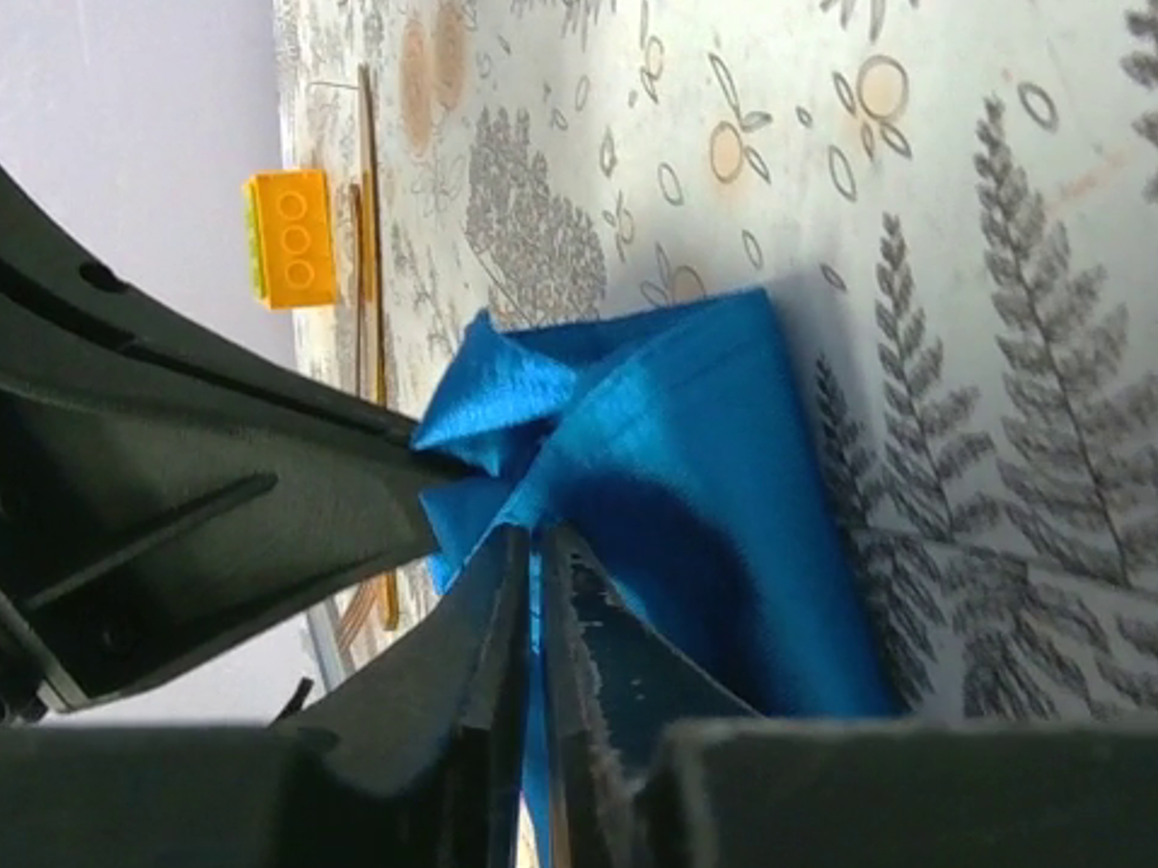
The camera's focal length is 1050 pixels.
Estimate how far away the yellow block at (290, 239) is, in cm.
49.0
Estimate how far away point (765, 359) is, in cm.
12.7
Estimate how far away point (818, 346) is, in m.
0.127
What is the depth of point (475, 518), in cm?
16.6
